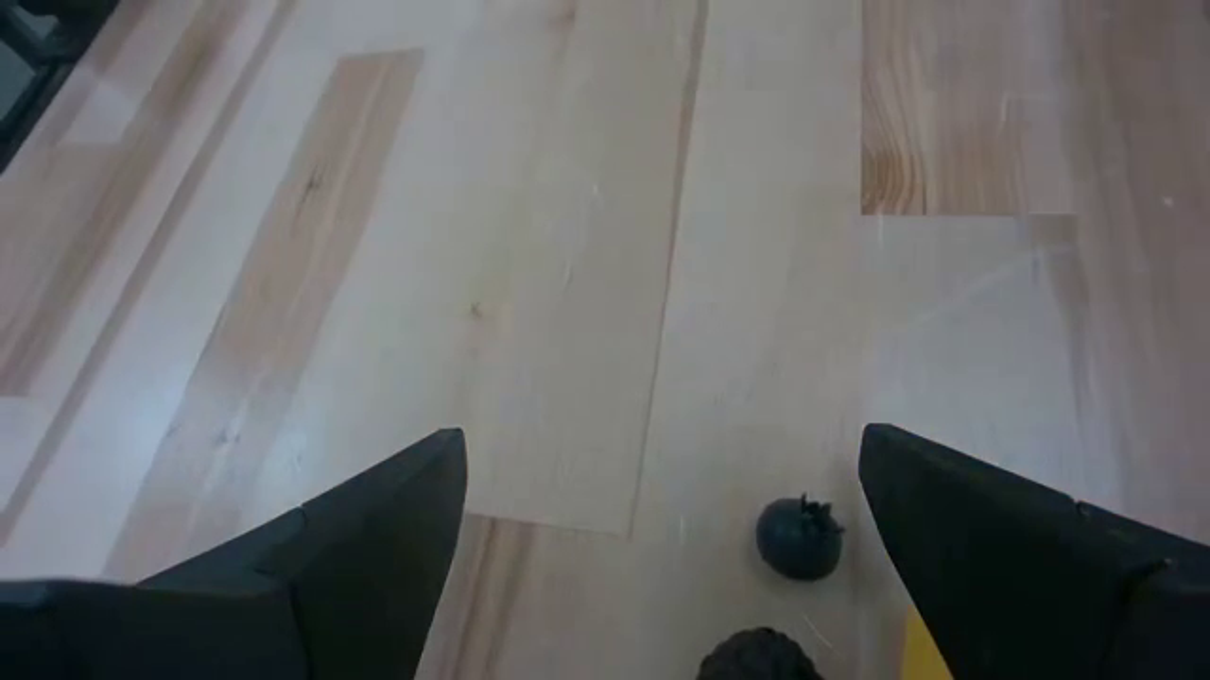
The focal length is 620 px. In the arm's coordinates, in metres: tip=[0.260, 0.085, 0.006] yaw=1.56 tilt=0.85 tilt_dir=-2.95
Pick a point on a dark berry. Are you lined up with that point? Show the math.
Dark berry: at (798, 535)
Where the gripper would land, going straight down: (682, 481)
Offset right in the image ≈ 0.022 m
Offset up in the image ≈ -0.013 m
Image right, in the arm's axes = (cos(yaw), sin(yaw)) = (cos(1.56), sin(1.56)) = (0.011, 1.000)
Image up, in the arm's axes = (-sin(yaw), cos(yaw)) = (-1.000, 0.011)
Move = offset right × image right + offset up × image up = 0.022 × (0.011, 1.000) + (-0.013) × (-1.000, 0.011) = (0.013, 0.022) m
New position = tip + move = (0.260, 0.085) + (0.013, 0.022) = (0.273, 0.107) m
Distance to move = √(0.013² + 0.022²) = 0.026 m
Lined up (within 0.02 m)? 0.026 ≥ 0.02, so no
